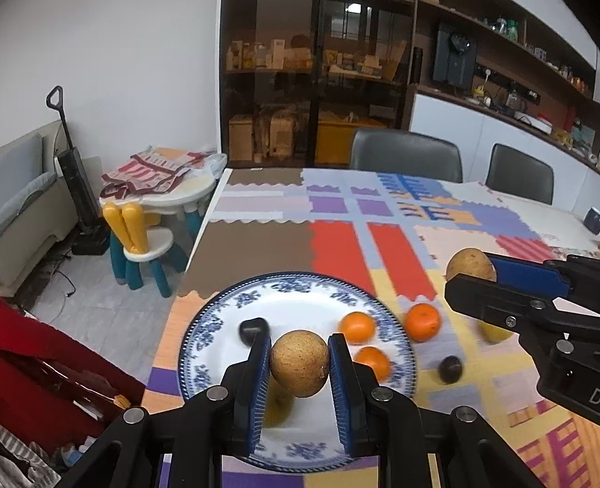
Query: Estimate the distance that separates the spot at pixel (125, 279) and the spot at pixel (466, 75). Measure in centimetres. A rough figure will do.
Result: Roughly 221 cm
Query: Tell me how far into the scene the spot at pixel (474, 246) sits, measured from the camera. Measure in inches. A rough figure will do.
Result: Roughly 17 in
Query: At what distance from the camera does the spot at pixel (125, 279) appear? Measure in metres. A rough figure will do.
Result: Roughly 1.27 m
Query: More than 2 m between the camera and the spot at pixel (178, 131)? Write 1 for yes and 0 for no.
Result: 0
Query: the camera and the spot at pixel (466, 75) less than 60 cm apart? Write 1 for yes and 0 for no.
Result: 0
